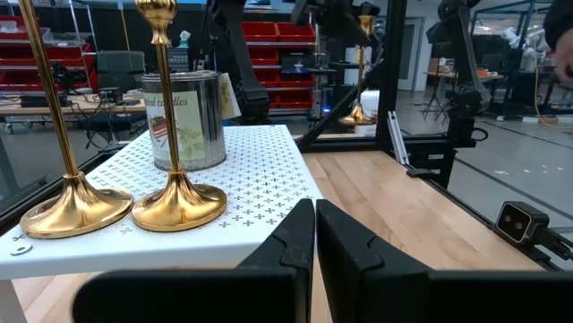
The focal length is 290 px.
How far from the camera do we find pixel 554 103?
4.354 m

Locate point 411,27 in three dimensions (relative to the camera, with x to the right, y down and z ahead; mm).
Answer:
(1954, -2184, 4588)

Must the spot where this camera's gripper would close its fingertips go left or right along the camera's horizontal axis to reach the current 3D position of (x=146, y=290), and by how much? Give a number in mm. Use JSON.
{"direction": "left", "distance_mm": 27}

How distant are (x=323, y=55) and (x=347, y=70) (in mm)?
361

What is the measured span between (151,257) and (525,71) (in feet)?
18.730

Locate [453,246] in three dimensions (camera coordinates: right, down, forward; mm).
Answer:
(228, 113, 398)

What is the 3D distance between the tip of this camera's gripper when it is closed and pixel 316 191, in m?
0.139

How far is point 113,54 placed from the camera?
8.944 ft

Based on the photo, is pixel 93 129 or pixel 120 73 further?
pixel 120 73

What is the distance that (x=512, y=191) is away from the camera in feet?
7.773

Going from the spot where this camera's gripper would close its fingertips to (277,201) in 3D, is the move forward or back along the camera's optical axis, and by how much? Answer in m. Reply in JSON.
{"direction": "forward", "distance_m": 0.120}

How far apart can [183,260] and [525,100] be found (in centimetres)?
569.2

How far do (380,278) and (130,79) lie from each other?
3.173m

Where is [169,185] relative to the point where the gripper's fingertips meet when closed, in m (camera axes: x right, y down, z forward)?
(-0.093, -0.005, 0.091)

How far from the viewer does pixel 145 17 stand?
0.172m

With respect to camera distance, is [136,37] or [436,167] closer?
[436,167]

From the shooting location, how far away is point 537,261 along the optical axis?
0.367 m

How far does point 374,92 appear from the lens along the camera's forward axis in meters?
0.835

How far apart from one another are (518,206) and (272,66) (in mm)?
3629

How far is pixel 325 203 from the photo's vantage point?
10.0cm

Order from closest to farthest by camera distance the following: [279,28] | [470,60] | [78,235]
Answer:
[78,235]
[470,60]
[279,28]

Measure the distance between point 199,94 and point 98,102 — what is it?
2140 mm

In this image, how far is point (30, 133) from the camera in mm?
4020

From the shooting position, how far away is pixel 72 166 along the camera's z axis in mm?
197

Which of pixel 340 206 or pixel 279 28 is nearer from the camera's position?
pixel 340 206

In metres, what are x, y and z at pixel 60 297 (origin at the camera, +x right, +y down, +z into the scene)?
(-0.253, 0.147, 0.318)

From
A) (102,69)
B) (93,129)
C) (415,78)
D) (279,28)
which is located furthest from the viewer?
(415,78)
